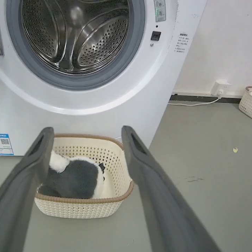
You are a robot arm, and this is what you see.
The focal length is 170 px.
- What's the distance to the basket at [80, 209] from the camera position in mm?
- approximately 449 mm
- What's the distance to pixel [106, 68] from the camera position in mm?
- approximately 503 mm
- What's the distance to pixel [129, 118] from the camera position in mm?
- approximately 595 mm
- What's the distance to pixel [246, 57] from the camera position in mm?
- approximately 1209 mm
- What's the distance to pixel [18, 16] from the camera position in mm?
- approximately 356 mm
- What's the distance to pixel [94, 22] from the camera position in mm?
- approximately 713 mm
- Please tell me the depth of pixel [160, 148] as seen from the camera. Give it in mm.
- approximately 864 mm
- Need depth of pixel [63, 97] from the camera. Give it in mm.
- approximately 509 mm
